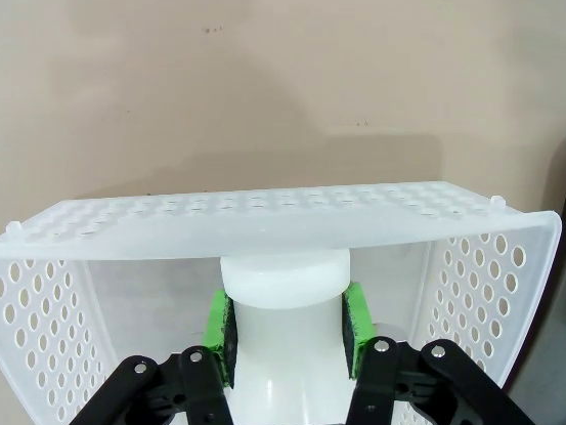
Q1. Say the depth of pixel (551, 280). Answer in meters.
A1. 0.206 m.

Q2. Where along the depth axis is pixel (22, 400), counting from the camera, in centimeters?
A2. Around 11.3 cm.

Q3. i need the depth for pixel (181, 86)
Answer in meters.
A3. Its depth is about 0.147 m.

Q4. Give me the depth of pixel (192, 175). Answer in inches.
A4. Depth: 6.4 in.

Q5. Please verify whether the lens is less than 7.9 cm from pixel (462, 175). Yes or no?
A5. no

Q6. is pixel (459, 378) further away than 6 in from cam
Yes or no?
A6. no

